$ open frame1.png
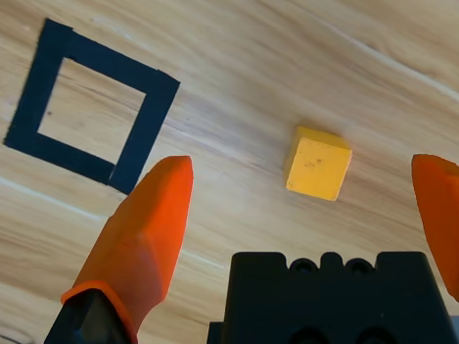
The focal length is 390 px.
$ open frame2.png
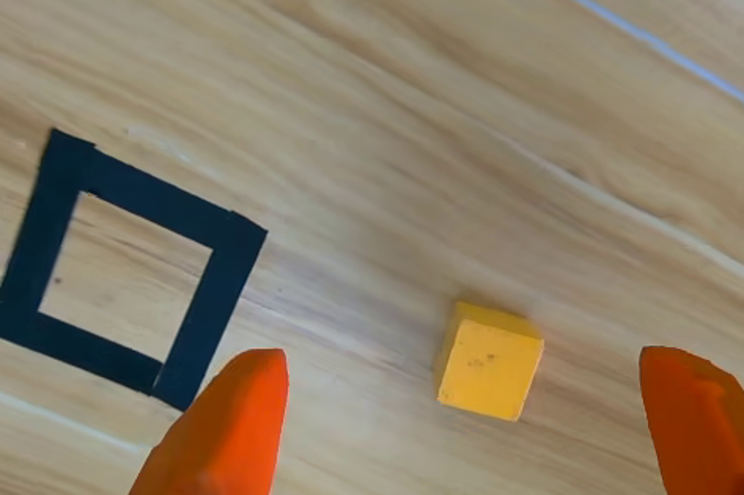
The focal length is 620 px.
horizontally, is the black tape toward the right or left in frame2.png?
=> Left.
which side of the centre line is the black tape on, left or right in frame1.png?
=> Left.
